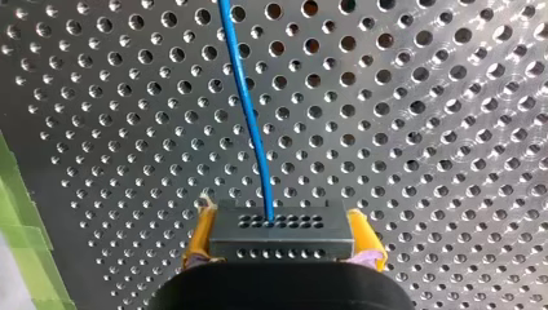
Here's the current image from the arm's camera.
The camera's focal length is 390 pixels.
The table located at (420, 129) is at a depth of 24.0 centimeters.
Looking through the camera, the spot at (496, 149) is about 24.2 centimeters away.
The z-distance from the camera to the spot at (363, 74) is 22.6 centimeters.
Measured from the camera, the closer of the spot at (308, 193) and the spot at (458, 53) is the spot at (458, 53).
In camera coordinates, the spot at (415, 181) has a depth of 25.9 centimeters.
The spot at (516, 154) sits 24.0 centimeters from the camera.
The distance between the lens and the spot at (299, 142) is 25.4 centimeters.
